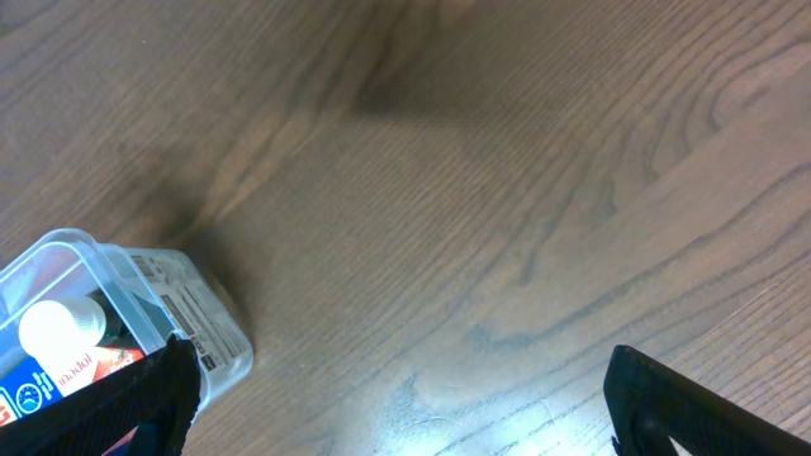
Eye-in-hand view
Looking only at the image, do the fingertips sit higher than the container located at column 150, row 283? no
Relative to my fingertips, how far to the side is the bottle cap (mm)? left 165 mm
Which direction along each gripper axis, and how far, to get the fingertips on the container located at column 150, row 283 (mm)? left 151 mm; down 61 mm; forward 135 mm
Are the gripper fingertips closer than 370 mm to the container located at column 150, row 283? yes
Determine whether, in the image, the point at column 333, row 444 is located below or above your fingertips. below
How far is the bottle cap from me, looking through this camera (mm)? roughly 199 mm
